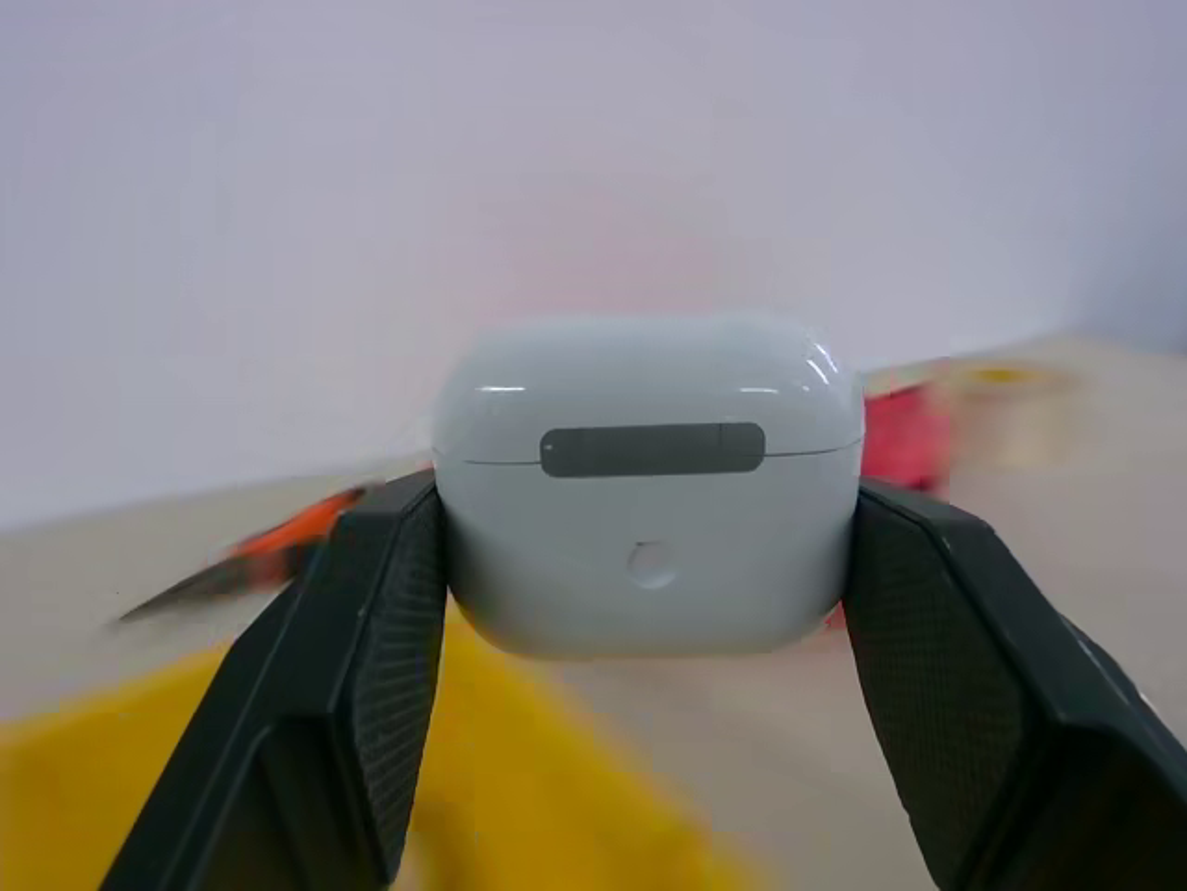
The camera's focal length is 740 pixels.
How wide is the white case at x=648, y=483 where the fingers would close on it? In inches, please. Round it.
Best guess: 2 in.
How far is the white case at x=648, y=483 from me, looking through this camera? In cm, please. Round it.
8 cm or so.
